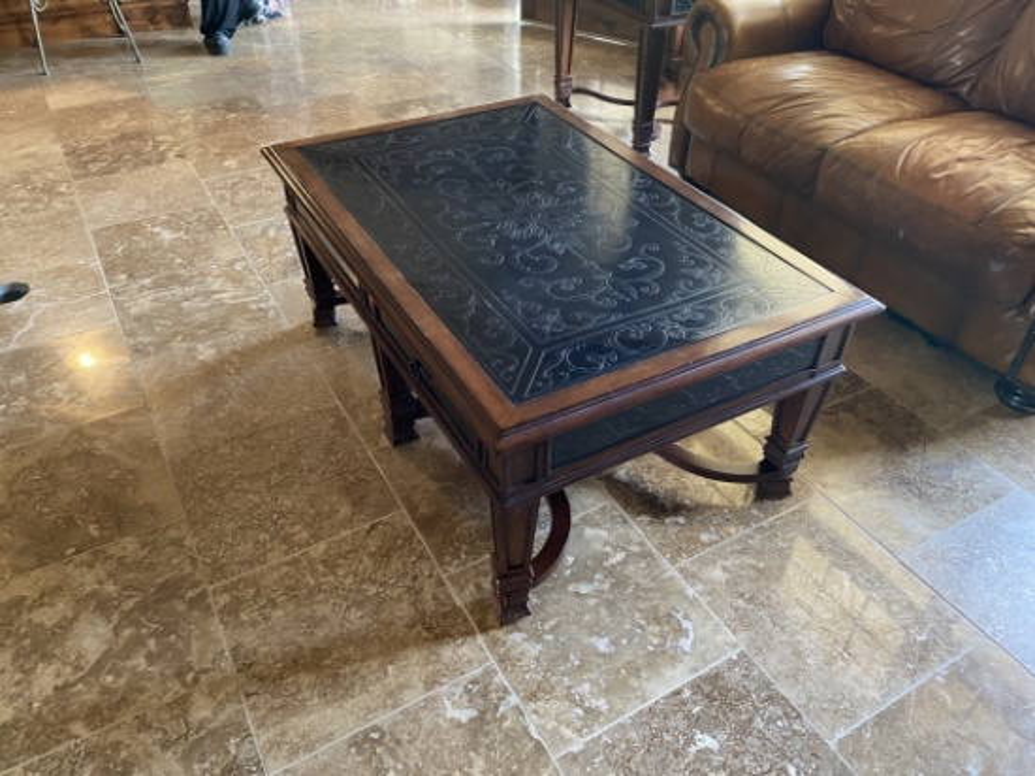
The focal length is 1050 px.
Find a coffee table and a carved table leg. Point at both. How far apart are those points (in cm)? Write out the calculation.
Coffee table: pixel (557, 306), depth ~ 165.7 cm
Carved table leg: pixel (520, 552), depth ~ 168.1 cm
Gap in the image plane ~ 39.8 cm
Depth gap = 168.1 - 165.7 = 2.4 cm
Distance = sqrt(gap in the image plane**2 + depth gap**2) = sqrt(39.8**2 + 2.4**2) = 39.9 cm
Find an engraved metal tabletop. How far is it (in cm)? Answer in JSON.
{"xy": [552, 247], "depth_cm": 179.6}
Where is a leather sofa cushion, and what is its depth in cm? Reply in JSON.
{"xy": [800, 110], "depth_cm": 244.2}
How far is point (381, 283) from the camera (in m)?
1.709
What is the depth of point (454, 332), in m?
1.605
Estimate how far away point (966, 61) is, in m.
2.506
